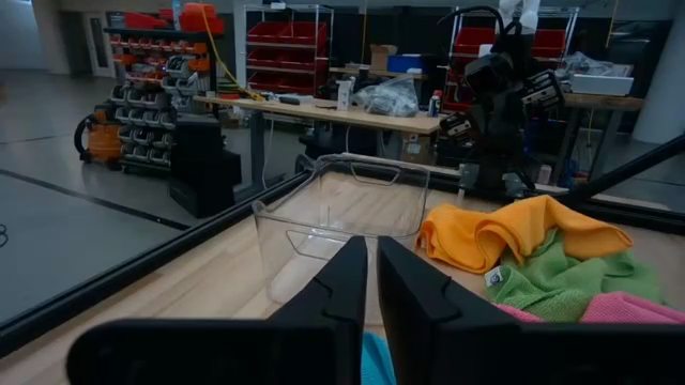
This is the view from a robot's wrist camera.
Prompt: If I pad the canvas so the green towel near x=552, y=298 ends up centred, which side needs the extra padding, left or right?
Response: right

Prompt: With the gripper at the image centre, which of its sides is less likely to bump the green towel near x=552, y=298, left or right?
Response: left

